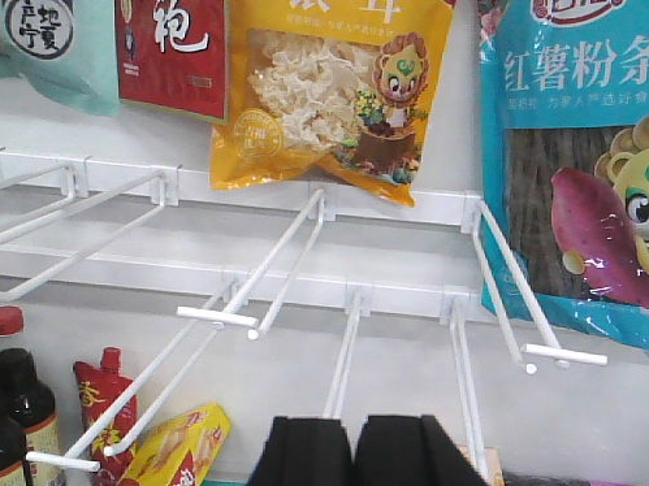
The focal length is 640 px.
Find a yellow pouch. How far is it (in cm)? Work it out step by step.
Pixel: (334, 77)
Edges: (231, 86), (431, 102)
Span in the image = sqrt((431 - 231)^2 + (102 - 86)^2) = 201 px
Actual span: about 16.1 cm
Distance from the camera = focal length * actual span / span in the image = 640 * 16.1 / 201 = 51.3 cm
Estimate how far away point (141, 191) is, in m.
0.59
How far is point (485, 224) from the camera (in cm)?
56.1
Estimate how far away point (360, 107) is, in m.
0.51
